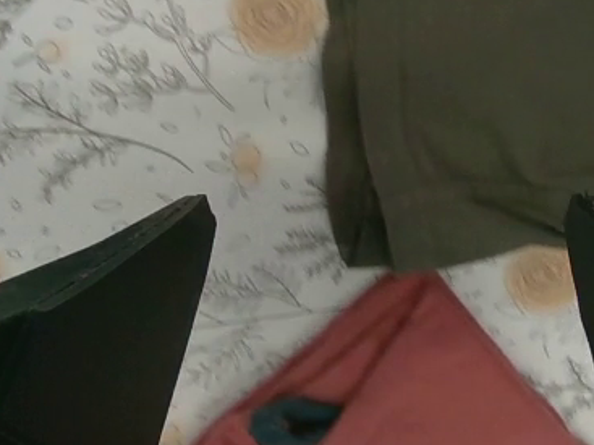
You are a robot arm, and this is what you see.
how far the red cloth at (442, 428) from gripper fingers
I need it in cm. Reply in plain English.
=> That's about 17.2 cm.
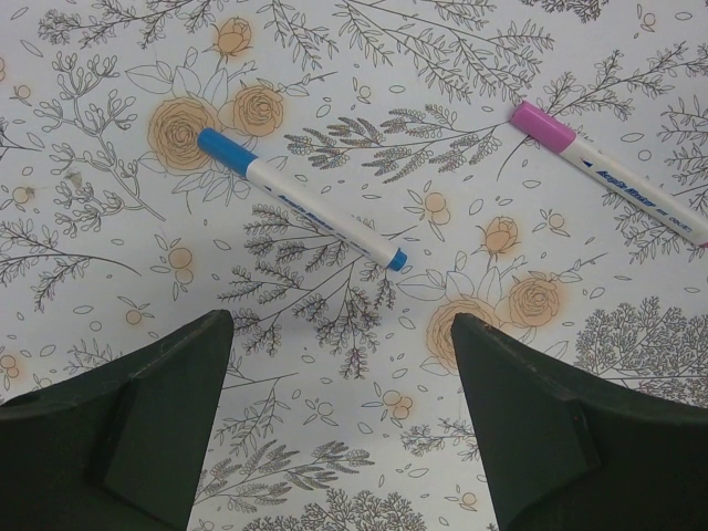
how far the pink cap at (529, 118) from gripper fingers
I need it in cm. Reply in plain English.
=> That's about 14.5 cm.
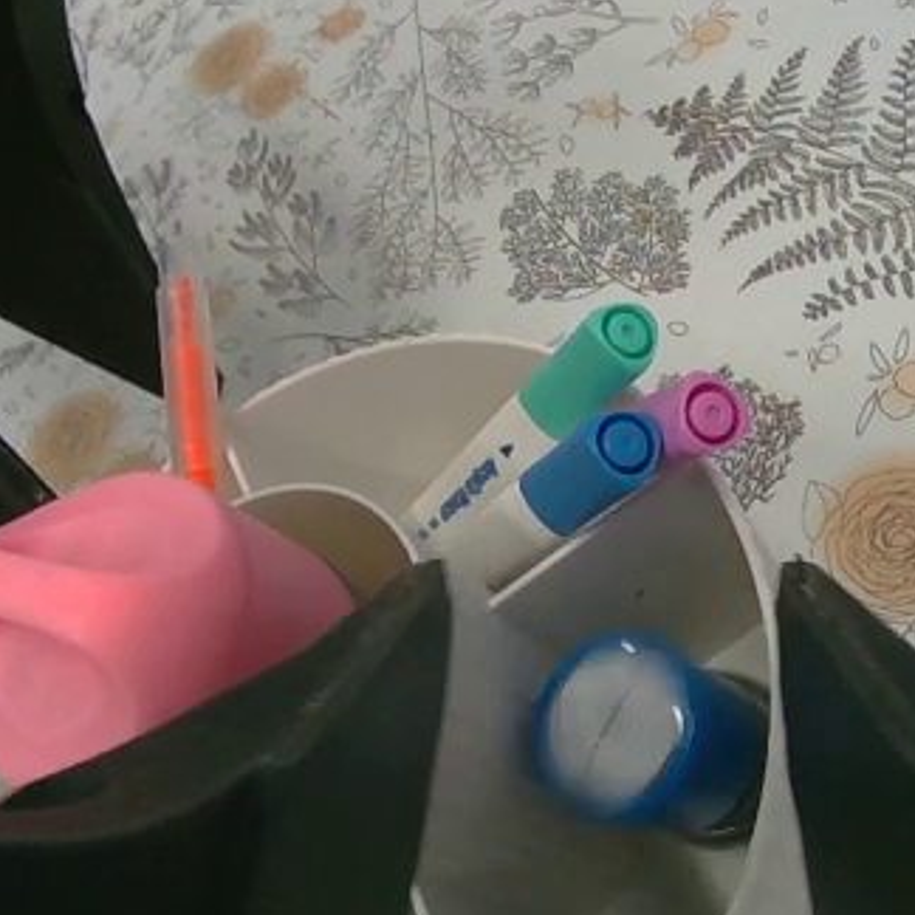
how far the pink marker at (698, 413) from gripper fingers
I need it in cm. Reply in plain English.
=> That's about 2.8 cm.
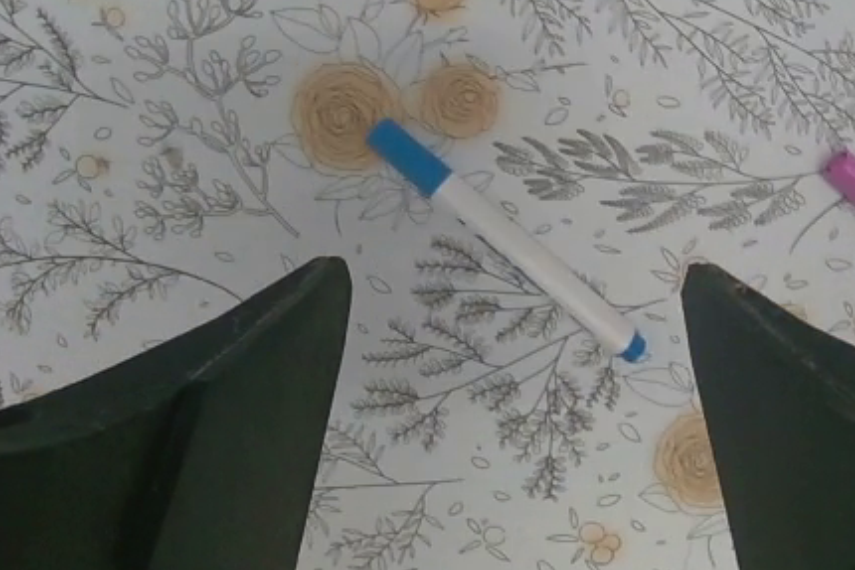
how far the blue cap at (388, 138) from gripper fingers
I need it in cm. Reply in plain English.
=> That's about 13.3 cm.
